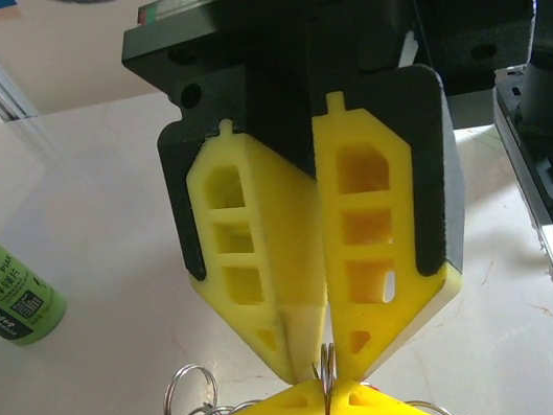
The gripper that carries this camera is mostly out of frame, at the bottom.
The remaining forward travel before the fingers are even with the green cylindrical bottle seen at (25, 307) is 18.6 cm.
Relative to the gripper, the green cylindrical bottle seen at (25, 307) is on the left.
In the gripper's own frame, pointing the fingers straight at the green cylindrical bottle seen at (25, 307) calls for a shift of 22.6 cm to the left and 9.9 cm down.
